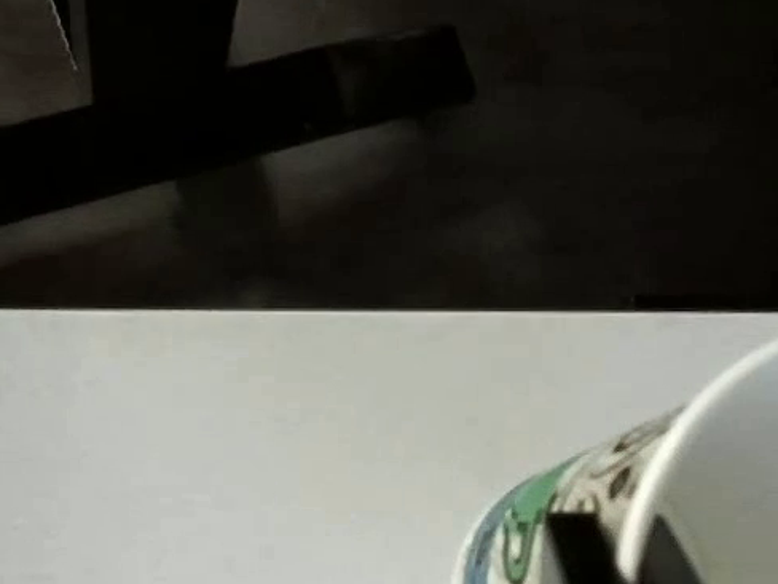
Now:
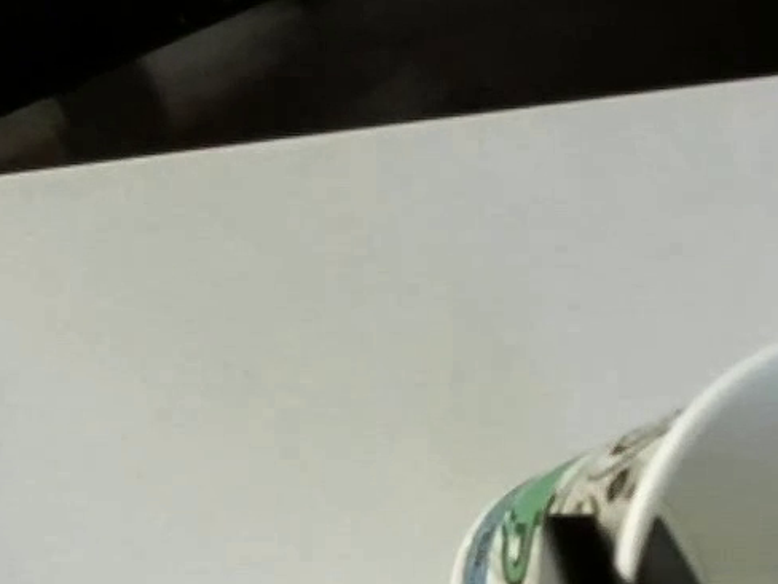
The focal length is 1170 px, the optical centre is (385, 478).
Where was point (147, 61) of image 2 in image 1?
[266, 161]
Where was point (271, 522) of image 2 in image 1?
out of view
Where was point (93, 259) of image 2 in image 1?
[231, 401]
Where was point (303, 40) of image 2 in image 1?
[416, 161]
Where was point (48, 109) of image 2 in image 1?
[167, 190]
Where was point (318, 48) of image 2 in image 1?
[429, 170]
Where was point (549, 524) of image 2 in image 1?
on the gripper
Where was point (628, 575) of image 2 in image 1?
on the gripper
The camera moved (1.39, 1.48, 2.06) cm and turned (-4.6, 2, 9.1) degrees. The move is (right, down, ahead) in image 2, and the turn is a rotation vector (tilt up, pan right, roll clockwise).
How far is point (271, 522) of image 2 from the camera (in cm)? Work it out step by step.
In image 1: out of view, so can't triangulate
Depth ≈ 27.4 cm
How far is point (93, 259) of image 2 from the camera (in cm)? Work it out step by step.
In image 1: (231, 401)
Lens distortion: small
Corrected for the turn = (231, 401) rotated by (4.6, -2, -9.1) degrees = (170, 335)
Disparity in x = 170 − 93 = 77 px
Pixels from centre = 170 − 385 = -215 px
Depth = (focal length × move right − pixels from centre × move ahead) / disparity = (1170 × 1.39 − (-215) × 2.06) / 77 = (1626.3 − (-442.9)) / 77 = 2069.2 / 77 = 26.9 cm
